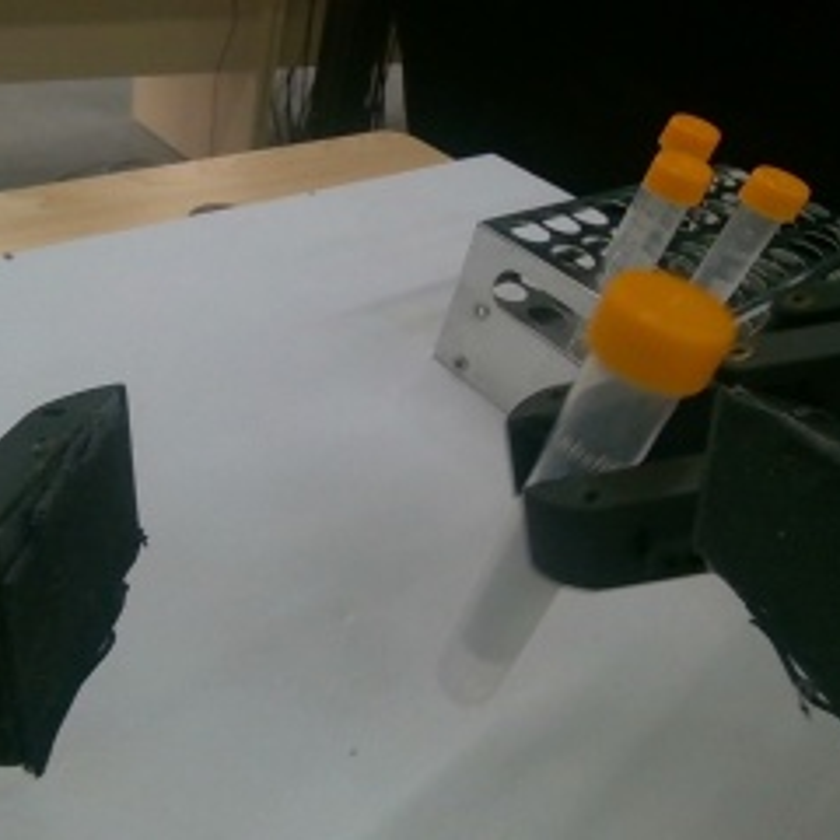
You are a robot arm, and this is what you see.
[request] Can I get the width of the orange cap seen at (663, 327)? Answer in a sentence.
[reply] Side to side, the width of the orange cap seen at (663, 327) is about 2.0 centimeters.
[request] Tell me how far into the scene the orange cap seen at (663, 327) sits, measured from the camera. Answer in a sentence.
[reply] The orange cap seen at (663, 327) sits 11.5 centimeters from the camera.
